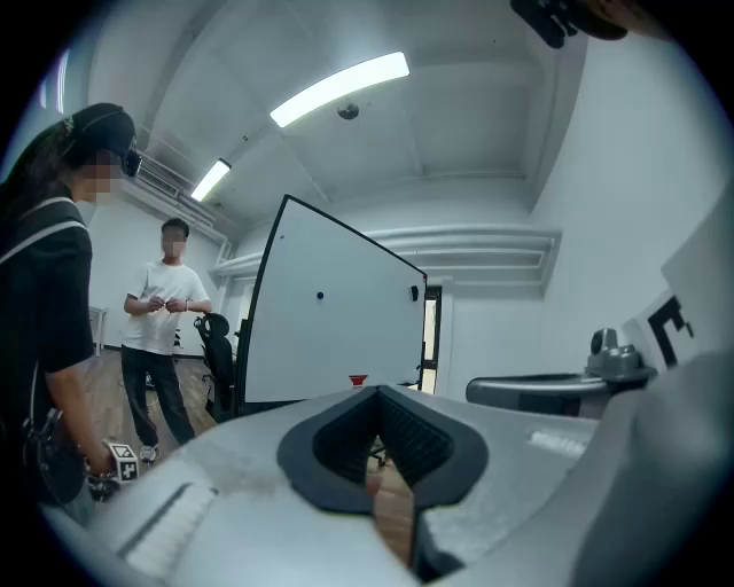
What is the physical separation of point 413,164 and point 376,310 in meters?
2.08

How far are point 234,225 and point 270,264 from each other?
407.3cm

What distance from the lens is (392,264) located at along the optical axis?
3.860 ft

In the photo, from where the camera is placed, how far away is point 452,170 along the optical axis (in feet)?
6.05

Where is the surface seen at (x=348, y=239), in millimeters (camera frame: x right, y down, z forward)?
(-126, -320, 929)

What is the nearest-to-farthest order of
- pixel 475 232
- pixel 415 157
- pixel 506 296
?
pixel 475 232
pixel 506 296
pixel 415 157

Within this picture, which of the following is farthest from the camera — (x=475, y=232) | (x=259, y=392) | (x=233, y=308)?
(x=233, y=308)

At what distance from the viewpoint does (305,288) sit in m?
0.74

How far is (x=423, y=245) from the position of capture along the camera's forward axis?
154.0 cm

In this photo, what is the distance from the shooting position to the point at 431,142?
1.55 metres

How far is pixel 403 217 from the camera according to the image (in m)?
1.99

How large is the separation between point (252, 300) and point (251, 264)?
247.7 cm

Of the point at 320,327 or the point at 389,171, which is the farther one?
the point at 389,171

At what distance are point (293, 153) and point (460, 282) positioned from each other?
259.8 cm

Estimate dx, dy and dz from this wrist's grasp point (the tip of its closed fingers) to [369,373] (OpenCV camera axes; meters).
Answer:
(-0.013, 0.388, 0.833)

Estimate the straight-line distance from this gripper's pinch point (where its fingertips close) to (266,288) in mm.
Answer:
666

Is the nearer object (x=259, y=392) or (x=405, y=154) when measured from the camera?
(x=259, y=392)

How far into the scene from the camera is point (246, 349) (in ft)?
1.76

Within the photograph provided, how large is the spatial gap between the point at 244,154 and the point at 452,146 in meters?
2.81

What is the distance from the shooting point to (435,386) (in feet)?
4.91

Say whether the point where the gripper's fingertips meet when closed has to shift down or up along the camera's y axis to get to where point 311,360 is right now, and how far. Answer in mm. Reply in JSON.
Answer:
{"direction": "down", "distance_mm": 232}

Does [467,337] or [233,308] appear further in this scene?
[233,308]

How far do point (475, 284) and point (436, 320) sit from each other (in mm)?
549

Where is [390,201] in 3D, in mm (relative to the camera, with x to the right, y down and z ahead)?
(263, -1270, 2123)

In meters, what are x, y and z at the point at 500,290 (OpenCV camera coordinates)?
(1.306, -0.059, 1.505)

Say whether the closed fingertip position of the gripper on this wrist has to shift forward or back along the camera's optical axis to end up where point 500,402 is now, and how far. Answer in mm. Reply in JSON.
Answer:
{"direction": "back", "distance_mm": 28}

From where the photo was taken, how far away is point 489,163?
5.226 feet
